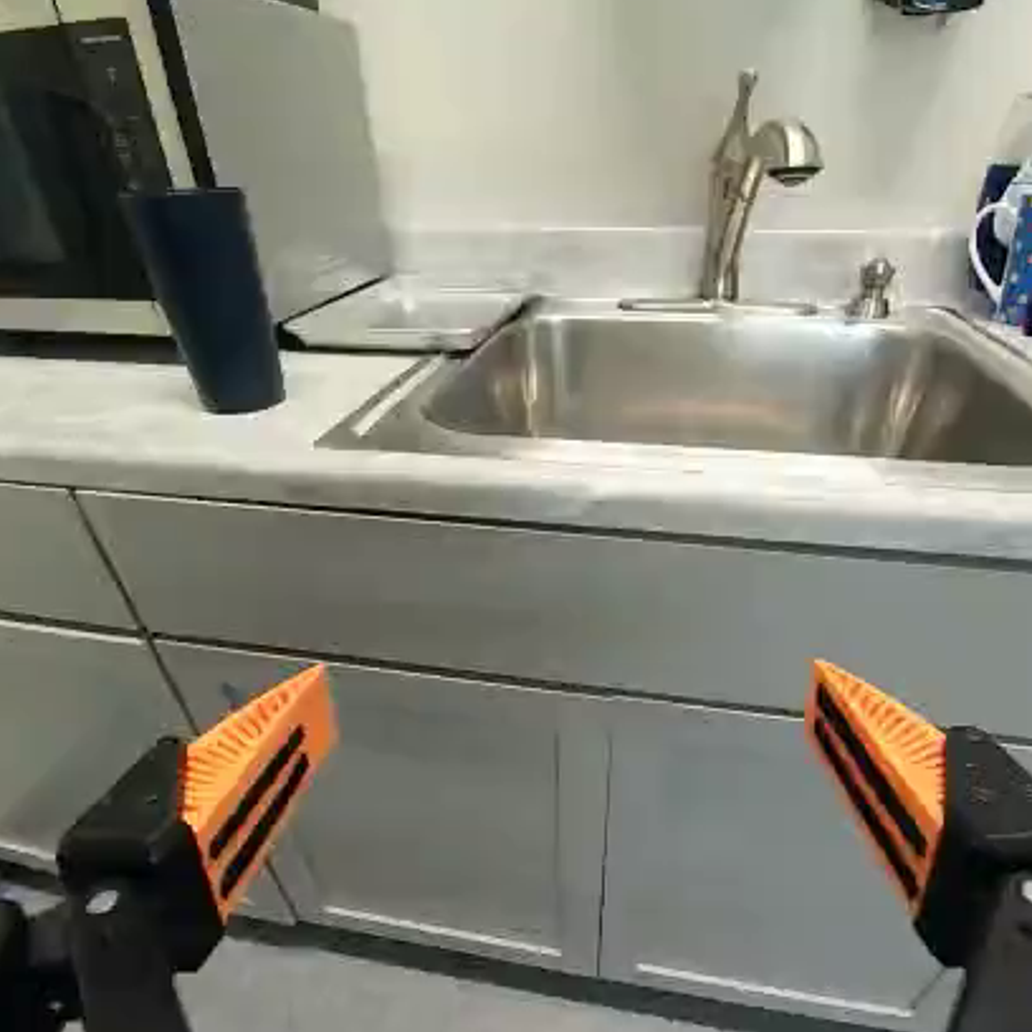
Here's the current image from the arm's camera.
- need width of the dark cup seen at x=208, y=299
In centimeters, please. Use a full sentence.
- The estimated width of the dark cup seen at x=208, y=299 is 8.1cm.
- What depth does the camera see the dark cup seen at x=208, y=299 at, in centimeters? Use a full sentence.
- From where the picture was taken, the dark cup seen at x=208, y=299 is about 46.5cm away.
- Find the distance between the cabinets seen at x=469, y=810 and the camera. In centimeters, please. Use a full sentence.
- The cabinets seen at x=469, y=810 lies at roughly 65.1cm from the camera.
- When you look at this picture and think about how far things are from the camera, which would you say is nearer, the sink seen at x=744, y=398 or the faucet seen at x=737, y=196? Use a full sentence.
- Of the sink seen at x=744, y=398 and the faucet seen at x=737, y=196, the one in front from the camera's view is the faucet.
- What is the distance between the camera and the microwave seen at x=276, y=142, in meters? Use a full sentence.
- Looking through the camera, the microwave seen at x=276, y=142 is about 0.622m away.
